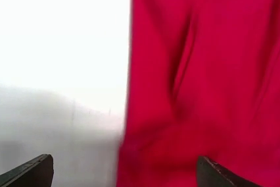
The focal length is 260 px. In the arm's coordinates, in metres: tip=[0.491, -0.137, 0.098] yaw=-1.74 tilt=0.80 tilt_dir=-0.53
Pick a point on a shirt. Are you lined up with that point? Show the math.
Shirt: pixel (216, 103)
Going straight down, the gripper lands at: (94, 138)
Offset right in the picture ≈ 0.114 m
Offset up in the picture ≈ 0.030 m
Picture right, in the arm's axes = (cos(yaw), sin(yaw)) = (cos(-1.74), sin(-1.74)) = (-0.168, -0.986)
Picture up, in the arm's axes = (-sin(yaw), cos(yaw)) = (0.986, -0.168)
Move = offset right × picture right + offset up × picture up = 0.114 × (-0.168, -0.986) + 0.030 × (0.986, -0.168) = (0.010, -0.117) m
Goal = tip + move = (0.491, -0.137) + (0.010, -0.117) = (0.501, -0.254) m
Length of the move = √(0.010² + (-0.117)²) = 0.117 m
Lined up (within 0.02 m)? 0.117 ≥ 0.02, so no
